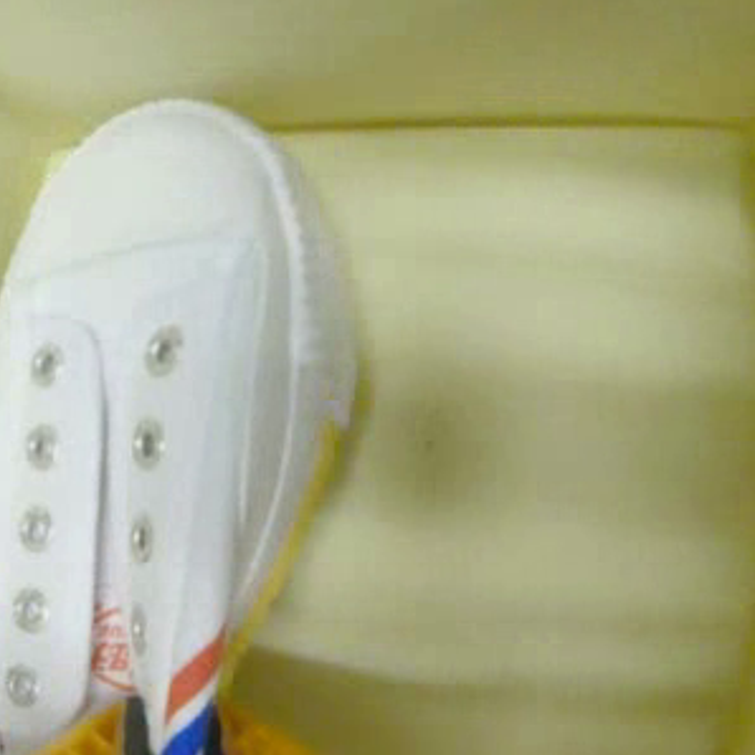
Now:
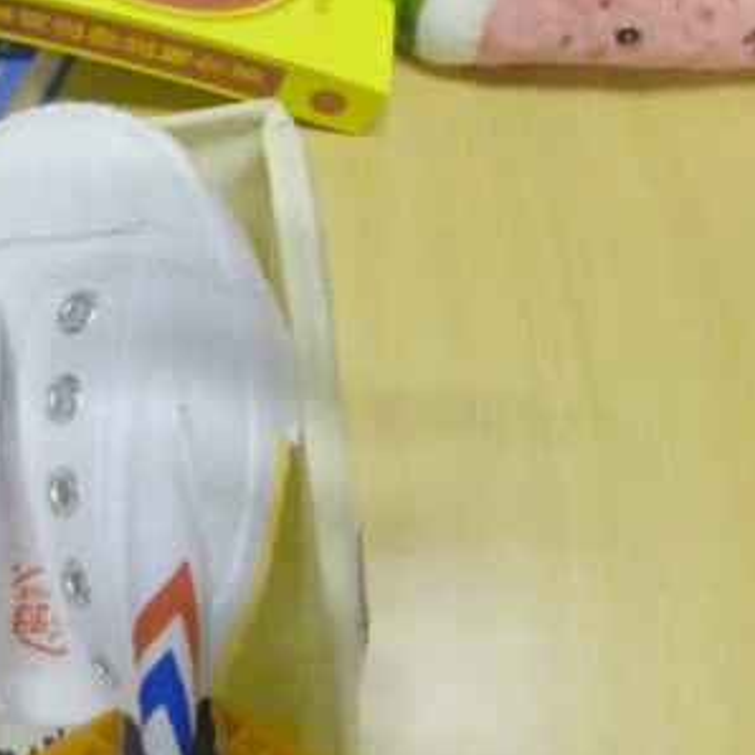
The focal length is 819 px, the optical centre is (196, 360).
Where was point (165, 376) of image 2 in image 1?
moved
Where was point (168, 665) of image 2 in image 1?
moved
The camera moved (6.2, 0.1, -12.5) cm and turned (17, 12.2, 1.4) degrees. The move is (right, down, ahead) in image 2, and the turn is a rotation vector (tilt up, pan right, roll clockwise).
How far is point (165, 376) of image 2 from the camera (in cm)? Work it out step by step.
Same point in image 1: it moved, so can't triangulate
Estimated depth ≈ 14.6 cm
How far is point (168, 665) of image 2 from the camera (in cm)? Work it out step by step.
Same point in image 1: it moved, so can't triangulate
Estimated depth ≈ 12.8 cm
